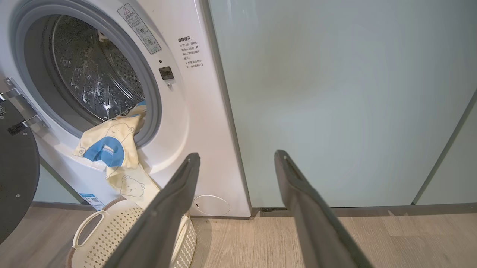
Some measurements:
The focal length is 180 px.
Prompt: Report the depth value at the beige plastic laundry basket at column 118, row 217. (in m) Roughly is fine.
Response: 0.58

